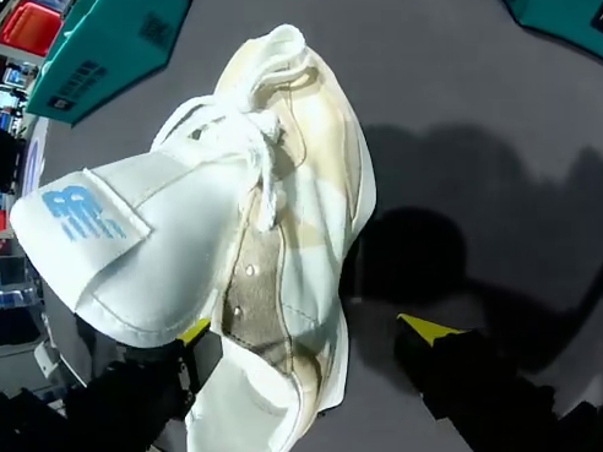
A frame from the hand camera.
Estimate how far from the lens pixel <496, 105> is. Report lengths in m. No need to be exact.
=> I'd say 0.14 m.
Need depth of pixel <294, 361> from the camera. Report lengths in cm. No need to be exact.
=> Maybe 10 cm.
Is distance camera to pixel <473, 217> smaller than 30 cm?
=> yes
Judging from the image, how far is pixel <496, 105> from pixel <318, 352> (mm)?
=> ~204 mm
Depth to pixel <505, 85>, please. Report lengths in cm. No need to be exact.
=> About 13 cm.
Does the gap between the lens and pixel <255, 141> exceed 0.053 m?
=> yes
